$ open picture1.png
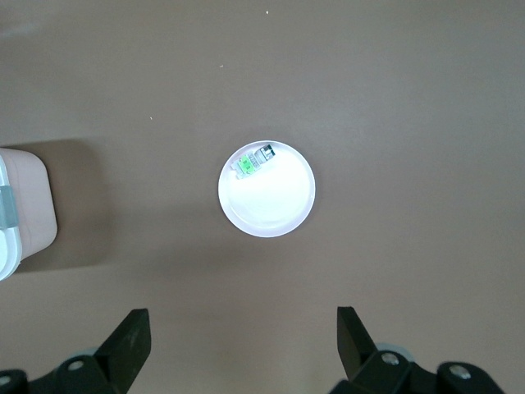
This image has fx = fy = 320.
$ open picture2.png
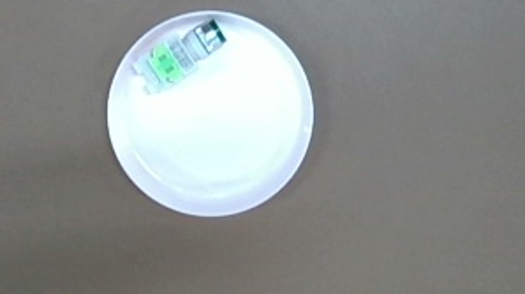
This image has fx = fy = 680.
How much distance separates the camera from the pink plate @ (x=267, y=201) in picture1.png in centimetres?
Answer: 61.8 cm.
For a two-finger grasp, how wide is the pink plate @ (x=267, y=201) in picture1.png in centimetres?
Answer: 18.6 cm.
